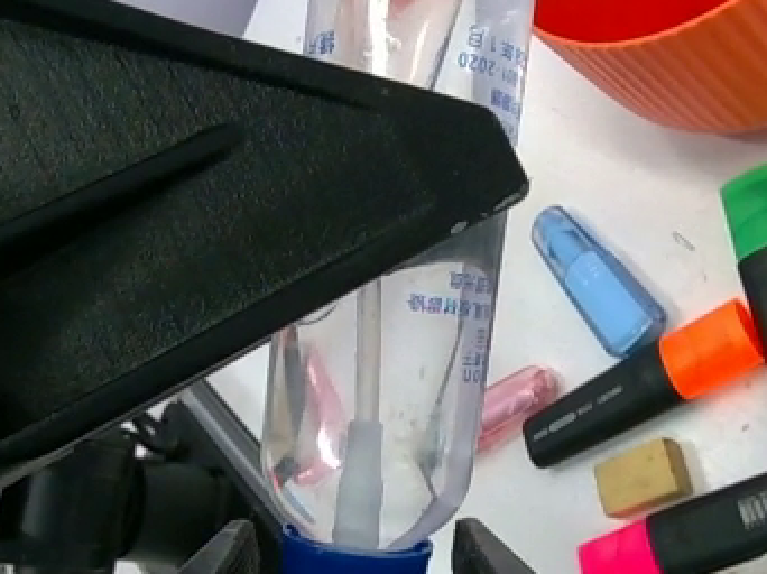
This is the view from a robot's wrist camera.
teleop here, will the blue cap located at (611, 301) fit between the pads at 1 cm open?
Answer: No.
Need to know how long the tan block located at (647, 476) is before moving on.
Answer: About 3.4 cm.
Quick one: is the tan block located at (647, 476) under 5.2 cm wide?
Answer: Yes.
What's the depth to the blue cap located at (611, 301)?
Answer: About 35.5 cm.
For this image, determine the depth of the tan block located at (647, 476).
Answer: About 33.2 cm.
dist the blue cap located at (611, 301) to the tan block located at (647, 476)?
Answer: About 7.3 cm.
